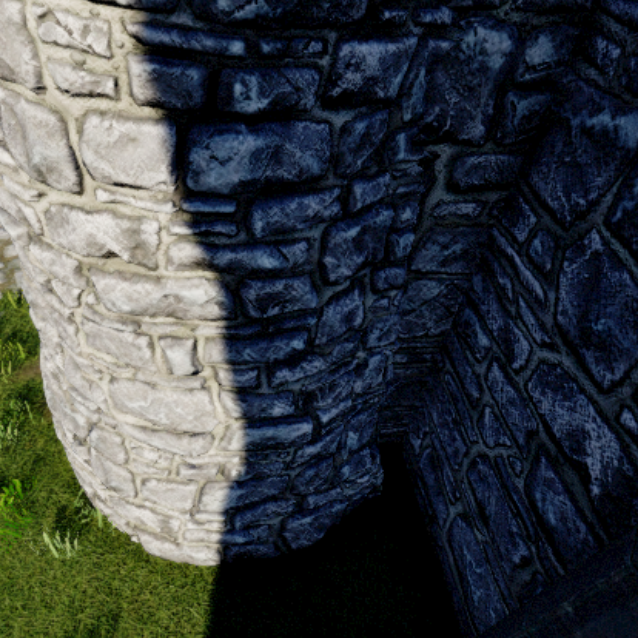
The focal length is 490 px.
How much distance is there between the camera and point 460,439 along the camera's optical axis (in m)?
4.87

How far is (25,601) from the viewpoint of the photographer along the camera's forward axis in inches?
191

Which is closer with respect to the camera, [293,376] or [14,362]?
[293,376]

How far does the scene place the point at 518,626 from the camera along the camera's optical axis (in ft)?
12.4

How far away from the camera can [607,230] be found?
288 cm

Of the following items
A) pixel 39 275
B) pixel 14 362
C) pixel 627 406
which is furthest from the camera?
pixel 14 362

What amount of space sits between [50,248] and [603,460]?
3584 millimetres

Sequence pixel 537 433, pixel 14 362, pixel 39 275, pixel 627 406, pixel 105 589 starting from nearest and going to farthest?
pixel 627 406 < pixel 39 275 < pixel 537 433 < pixel 105 589 < pixel 14 362

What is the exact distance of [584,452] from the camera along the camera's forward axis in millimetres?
3249

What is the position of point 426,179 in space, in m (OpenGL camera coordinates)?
(0.76, 1.01, -3.52)

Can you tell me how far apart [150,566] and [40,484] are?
161 cm

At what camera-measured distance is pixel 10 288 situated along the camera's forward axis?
7.47 m

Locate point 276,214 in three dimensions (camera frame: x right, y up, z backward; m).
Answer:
(-0.25, 0.60, -2.78)

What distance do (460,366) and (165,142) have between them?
3413 millimetres

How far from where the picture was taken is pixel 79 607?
4.89 metres

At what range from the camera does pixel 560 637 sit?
329 cm

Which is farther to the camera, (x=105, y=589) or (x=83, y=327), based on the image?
(x=105, y=589)

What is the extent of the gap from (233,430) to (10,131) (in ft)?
8.72

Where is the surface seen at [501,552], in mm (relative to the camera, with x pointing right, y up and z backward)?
(1491, -1905, -4321)

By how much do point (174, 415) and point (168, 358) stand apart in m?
0.66

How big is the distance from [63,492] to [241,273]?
164 inches

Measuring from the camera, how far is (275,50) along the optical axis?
221 centimetres
